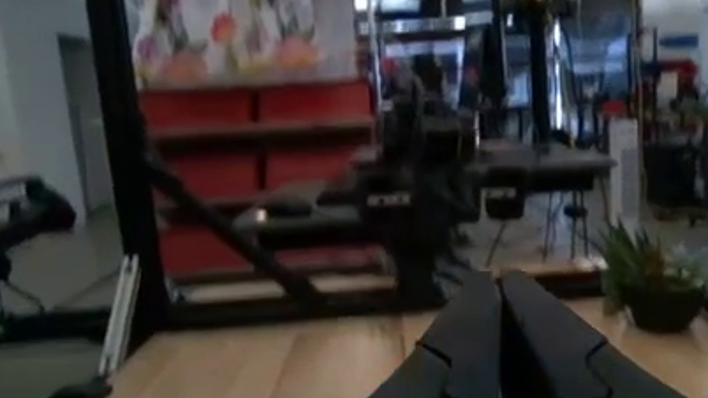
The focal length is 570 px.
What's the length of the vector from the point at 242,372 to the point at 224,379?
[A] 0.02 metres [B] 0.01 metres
A
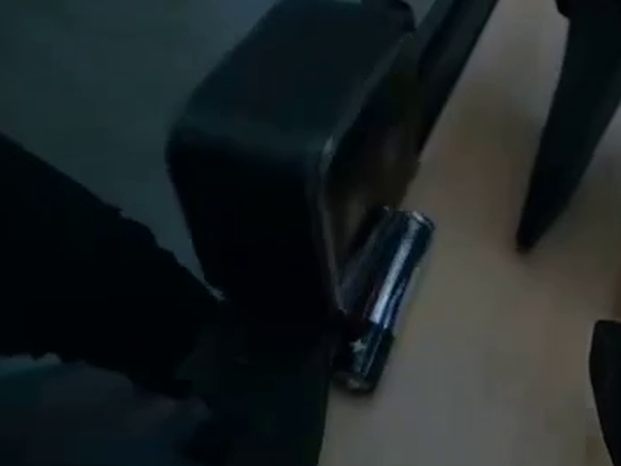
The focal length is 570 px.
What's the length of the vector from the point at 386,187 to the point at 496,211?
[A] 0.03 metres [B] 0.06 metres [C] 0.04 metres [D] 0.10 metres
C
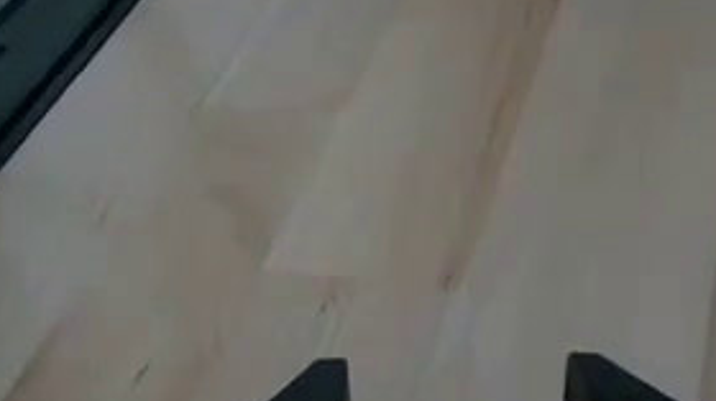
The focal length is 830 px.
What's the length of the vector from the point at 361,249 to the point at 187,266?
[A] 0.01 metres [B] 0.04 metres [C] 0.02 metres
B
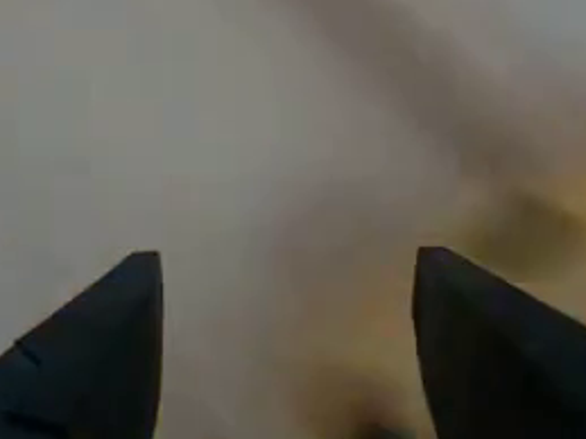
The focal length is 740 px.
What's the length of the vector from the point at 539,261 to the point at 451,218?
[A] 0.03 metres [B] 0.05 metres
A
